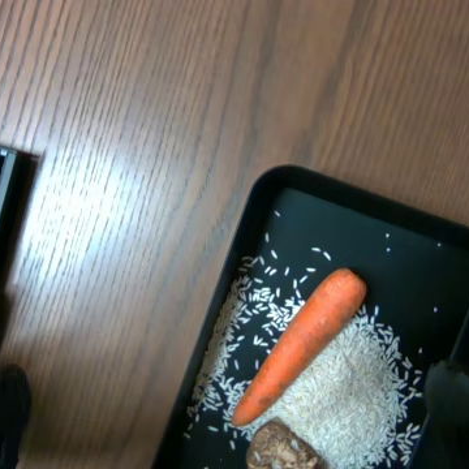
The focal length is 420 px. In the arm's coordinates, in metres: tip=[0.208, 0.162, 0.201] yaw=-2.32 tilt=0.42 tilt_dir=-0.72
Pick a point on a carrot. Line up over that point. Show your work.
Carrot: at (302, 344)
Where the gripper would land: (230, 274)
Error right in the image ≈ 0.049 m
Error up in the image ≈ -0.046 m
Image right, in the arm's axes = (cos(yaw), sin(yaw)) = (cos(-2.32), sin(-2.32)) = (-0.681, -0.732)
Image up, in the arm's axes = (-sin(yaw), cos(yaw)) = (0.732, -0.681)
Move = error right * image right + error up * image up = 0.049 * (-0.681, -0.732) + (-0.046) * (0.732, -0.681) = (-0.067, -0.005) m
Goal = tip + move = (0.208, 0.162) + (-0.067, -0.005) = (0.141, 0.157) m
Length of the move = sqrt((-0.067)^2 + (-0.005)^2) = 0.067 m
Lined up before the move (within 0.02 m)? 0.067 >= 0.02, so no
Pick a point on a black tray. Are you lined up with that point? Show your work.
Black tray: at (382, 222)
Where the gripper would land: (230, 274)
Error right in the image ≈ 0.106 m
Error up in the image ≈ 0.037 m
Image right, in the arm's axes = (cos(yaw), sin(yaw)) = (cos(-2.32), sin(-2.32)) = (-0.681, -0.732)
Image up, in the arm's axes = (-sin(yaw), cos(yaw)) = (0.732, -0.681)
Move = error right * image right + error up * image up = 0.106 * (-0.681, -0.732) + 0.037 * (0.732, -0.681) = (-0.045, -0.103) m
Goal = tip + move = (0.208, 0.162) + (-0.045, -0.103) = (0.163, 0.059) m
Length of the move = sqrt((-0.045)^2 + (-0.103)^2) = 0.112 m
Lined up (within 0.02 m)? 0.112 >= 0.02, so no
